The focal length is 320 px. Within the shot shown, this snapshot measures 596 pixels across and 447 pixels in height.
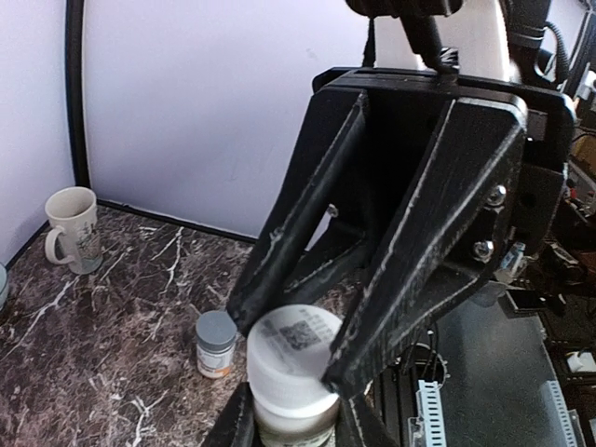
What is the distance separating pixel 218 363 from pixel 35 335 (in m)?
0.314

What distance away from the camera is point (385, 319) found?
0.060m

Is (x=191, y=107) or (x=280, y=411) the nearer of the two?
(x=280, y=411)

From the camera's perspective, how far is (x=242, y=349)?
1.557ft

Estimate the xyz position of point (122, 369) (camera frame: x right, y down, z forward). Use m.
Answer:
(-0.247, 0.212, 0.394)

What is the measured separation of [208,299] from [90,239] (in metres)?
0.232

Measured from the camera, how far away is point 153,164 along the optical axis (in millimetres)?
673

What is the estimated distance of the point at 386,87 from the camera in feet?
0.304

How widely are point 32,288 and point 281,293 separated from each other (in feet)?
1.944

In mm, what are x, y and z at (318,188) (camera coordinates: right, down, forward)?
(8, -10, 85)

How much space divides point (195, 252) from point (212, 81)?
1.103 feet

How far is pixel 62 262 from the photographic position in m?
0.430

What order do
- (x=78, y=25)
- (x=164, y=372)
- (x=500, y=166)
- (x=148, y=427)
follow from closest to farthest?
(x=500, y=166) < (x=148, y=427) < (x=164, y=372) < (x=78, y=25)

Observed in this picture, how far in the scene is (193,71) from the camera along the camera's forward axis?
1.789 ft

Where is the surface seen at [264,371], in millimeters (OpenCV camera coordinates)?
(-6, 33, 67)

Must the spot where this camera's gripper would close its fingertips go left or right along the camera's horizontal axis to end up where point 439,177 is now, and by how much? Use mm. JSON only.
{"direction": "right", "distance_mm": 32}

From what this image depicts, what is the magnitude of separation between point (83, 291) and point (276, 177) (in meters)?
0.443

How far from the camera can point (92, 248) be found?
1.601 feet

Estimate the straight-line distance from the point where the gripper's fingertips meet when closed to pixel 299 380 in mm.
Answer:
34

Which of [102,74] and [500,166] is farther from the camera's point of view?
[102,74]

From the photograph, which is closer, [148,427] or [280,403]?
[280,403]

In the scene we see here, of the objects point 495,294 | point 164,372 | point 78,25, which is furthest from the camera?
point 495,294

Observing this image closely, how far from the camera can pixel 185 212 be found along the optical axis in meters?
0.746

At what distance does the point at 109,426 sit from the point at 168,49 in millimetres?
638

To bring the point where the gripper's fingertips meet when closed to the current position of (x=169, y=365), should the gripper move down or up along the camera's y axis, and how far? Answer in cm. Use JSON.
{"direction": "down", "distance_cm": 15.5}

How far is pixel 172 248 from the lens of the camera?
2.011ft

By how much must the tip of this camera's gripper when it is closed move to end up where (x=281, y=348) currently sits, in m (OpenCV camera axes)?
(-0.004, -0.025, -0.021)
